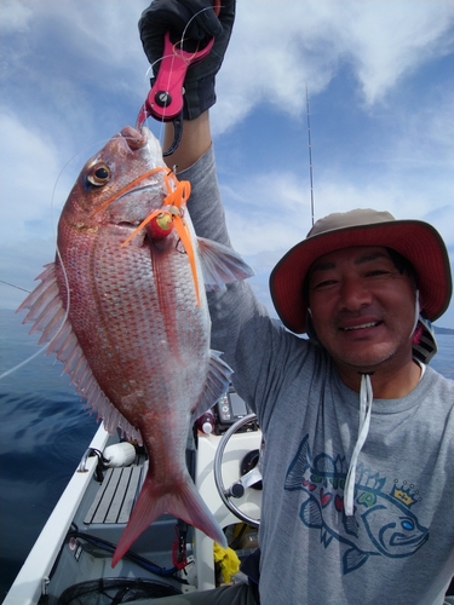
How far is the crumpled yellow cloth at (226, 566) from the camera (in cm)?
85.0
